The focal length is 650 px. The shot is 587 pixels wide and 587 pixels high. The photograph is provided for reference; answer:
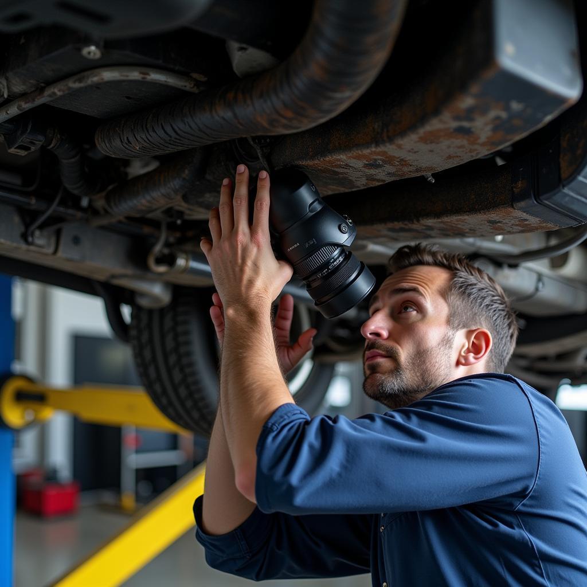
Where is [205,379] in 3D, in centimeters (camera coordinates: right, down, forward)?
(-24, 24, 179)

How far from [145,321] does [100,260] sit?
17.2 inches

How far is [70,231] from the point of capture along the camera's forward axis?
1388mm

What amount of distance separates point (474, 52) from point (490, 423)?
485 millimetres

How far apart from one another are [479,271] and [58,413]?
585 cm

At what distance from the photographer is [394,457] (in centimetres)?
80

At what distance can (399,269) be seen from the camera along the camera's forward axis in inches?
49.6

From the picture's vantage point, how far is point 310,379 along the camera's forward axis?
2.32 m

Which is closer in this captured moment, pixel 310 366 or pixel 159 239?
pixel 159 239

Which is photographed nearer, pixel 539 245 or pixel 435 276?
pixel 435 276

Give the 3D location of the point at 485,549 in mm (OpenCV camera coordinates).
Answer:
(266, 354, 903)

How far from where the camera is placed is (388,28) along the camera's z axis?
0.58 meters

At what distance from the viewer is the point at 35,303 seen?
6465 millimetres

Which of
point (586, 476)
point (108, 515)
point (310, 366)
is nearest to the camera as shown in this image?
point (586, 476)

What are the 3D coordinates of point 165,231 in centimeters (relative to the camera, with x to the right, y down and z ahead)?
(-28, -13, 140)

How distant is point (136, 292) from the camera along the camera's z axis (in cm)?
174

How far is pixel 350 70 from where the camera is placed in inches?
24.5

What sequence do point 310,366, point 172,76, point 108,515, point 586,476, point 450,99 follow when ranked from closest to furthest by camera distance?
point 450,99 → point 172,76 → point 586,476 → point 310,366 → point 108,515

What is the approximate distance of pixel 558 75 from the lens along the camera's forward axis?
63 centimetres

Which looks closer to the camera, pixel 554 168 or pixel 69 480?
pixel 554 168

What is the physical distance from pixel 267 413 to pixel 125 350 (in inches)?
246

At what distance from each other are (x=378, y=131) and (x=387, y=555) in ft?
2.09

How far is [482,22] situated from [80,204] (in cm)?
94
